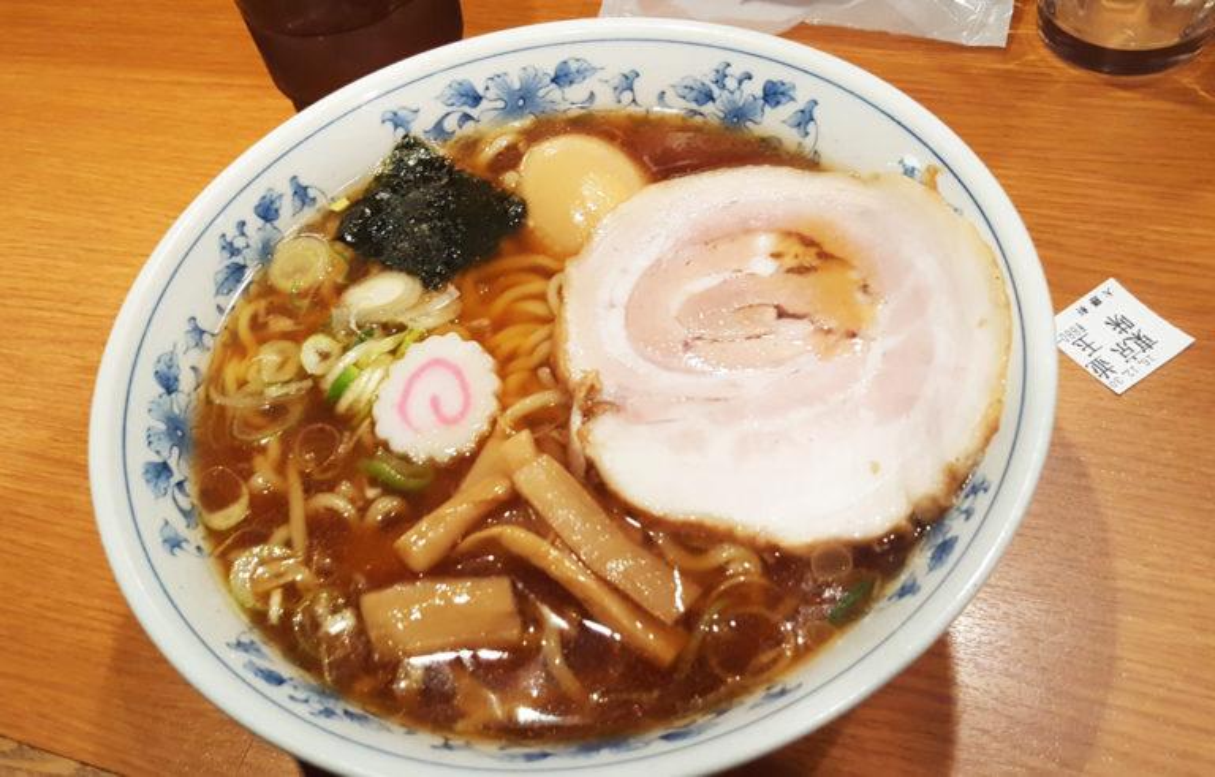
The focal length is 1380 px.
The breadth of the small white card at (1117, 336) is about 1 inch.
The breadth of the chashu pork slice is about 4 inches.
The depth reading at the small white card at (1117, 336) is 13 inches.
